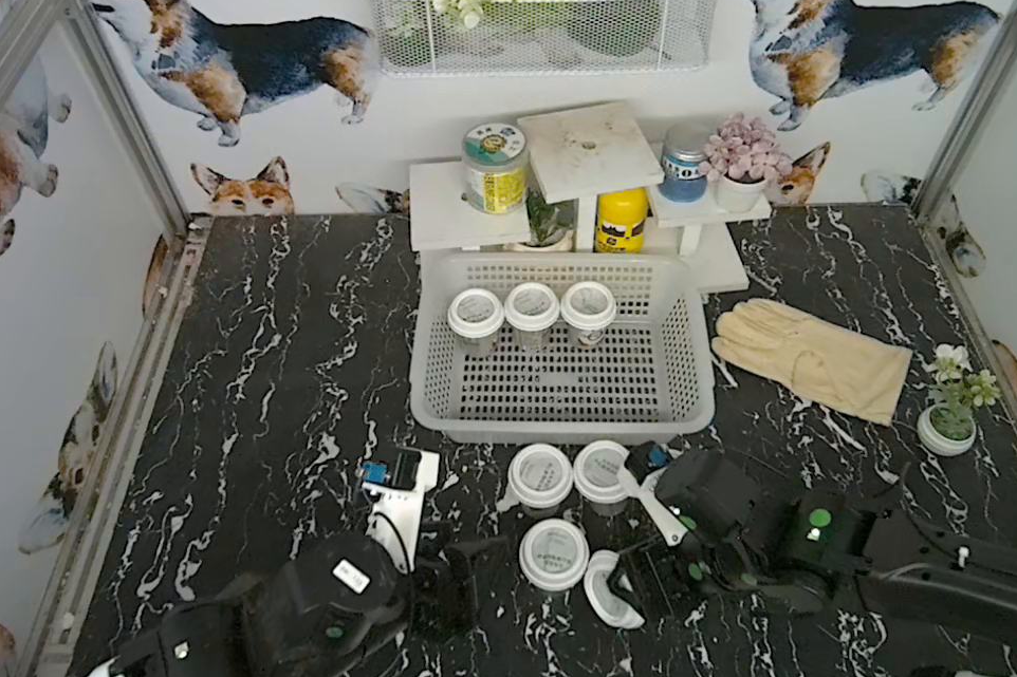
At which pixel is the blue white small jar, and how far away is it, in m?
(683, 179), 0.998 m
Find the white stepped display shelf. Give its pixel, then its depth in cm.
(575, 156), 98.7 cm
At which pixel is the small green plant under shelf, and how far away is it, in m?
(550, 222), 1.119 m
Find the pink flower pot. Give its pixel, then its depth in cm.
(740, 156), 94.3 cm
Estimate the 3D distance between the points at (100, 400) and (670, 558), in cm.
78.0
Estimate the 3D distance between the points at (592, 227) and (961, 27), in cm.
55.2
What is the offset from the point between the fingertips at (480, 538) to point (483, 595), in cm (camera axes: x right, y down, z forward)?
0.6, 2.4, -6.5
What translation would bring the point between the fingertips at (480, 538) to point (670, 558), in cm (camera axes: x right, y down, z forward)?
17.1, 2.4, 1.7
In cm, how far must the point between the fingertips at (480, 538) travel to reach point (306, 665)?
21.1
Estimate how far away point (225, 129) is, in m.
1.15
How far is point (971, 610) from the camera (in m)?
0.51
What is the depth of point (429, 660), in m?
0.82
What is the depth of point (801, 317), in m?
1.10
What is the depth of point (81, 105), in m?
1.02
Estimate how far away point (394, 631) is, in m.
0.58
